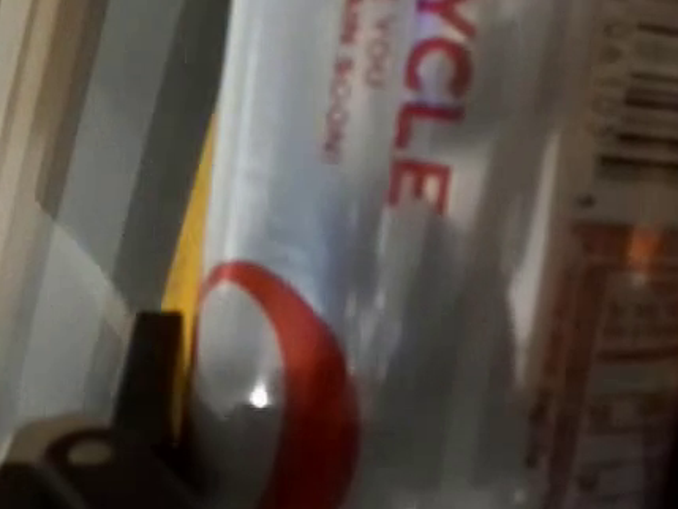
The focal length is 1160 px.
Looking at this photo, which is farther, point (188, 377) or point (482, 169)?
point (188, 377)

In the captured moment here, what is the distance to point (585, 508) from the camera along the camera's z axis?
0.128 meters

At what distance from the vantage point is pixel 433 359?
122 millimetres

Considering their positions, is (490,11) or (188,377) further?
(188,377)

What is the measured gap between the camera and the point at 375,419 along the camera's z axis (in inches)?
4.87

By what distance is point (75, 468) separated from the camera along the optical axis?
11.8 cm

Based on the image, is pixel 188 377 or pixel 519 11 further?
pixel 188 377

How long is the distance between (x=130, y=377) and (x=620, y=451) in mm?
56

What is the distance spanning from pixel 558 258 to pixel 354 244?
0.020 meters

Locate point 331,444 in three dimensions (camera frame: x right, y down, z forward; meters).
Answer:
(-0.001, 0.020, 0.125)

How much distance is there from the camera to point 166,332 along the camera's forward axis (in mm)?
151

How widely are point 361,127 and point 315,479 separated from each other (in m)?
0.038

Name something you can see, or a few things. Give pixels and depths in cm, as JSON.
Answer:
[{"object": "silver can", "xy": [495, 48], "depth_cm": 11.4}]

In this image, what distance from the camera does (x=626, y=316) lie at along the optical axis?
12.4cm

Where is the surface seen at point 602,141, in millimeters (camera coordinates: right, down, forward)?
(25, -11, 118)

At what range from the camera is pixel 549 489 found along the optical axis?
0.125 m

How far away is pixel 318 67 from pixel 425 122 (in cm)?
1.3

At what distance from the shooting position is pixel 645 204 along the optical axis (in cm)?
12.2
